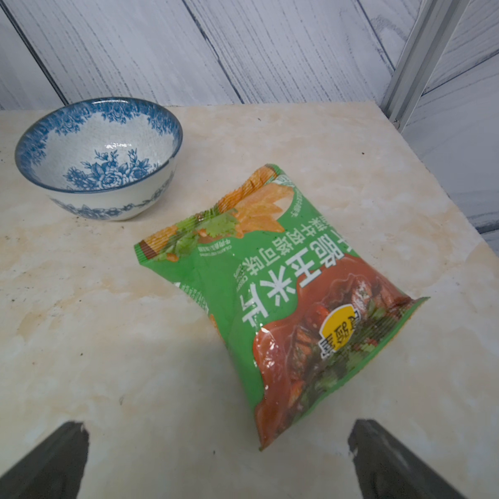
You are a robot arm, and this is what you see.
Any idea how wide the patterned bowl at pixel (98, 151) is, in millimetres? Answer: I'd put it at 116 millimetres.
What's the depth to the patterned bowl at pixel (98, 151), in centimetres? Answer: Its depth is about 24.9 centimetres.
